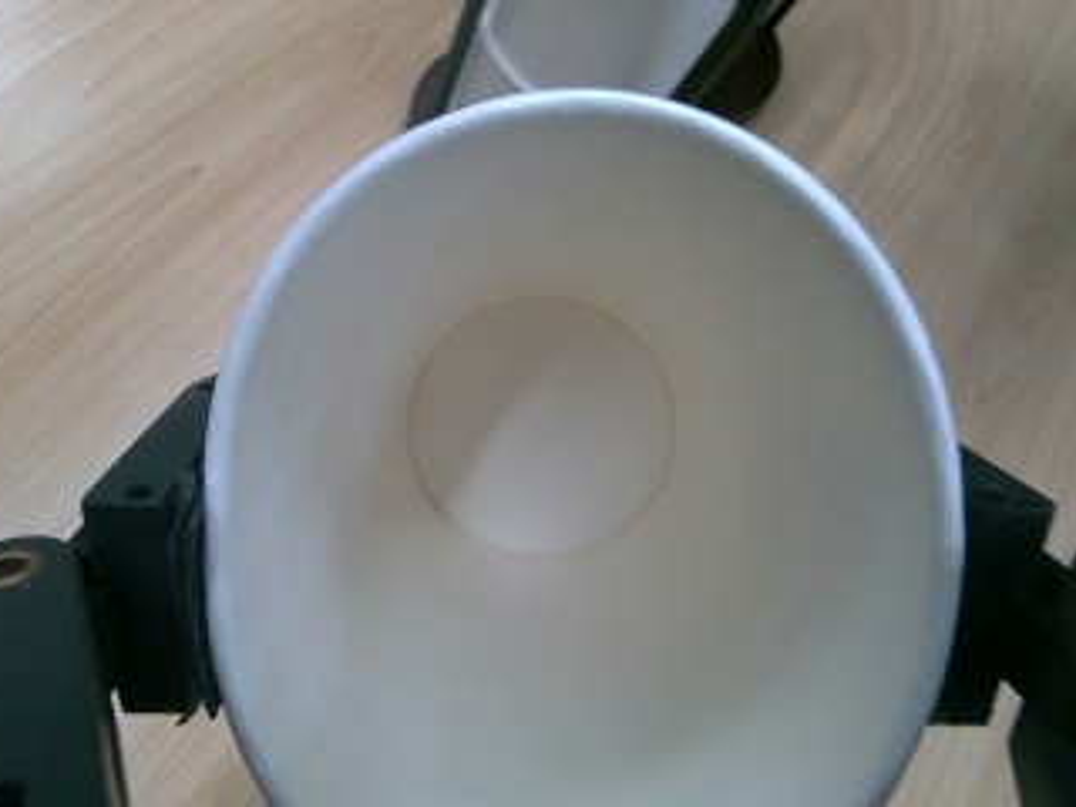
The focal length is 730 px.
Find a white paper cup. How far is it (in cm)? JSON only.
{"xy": [583, 458], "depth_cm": 13.8}
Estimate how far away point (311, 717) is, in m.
0.08
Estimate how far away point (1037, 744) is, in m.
0.07
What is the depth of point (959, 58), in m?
0.38
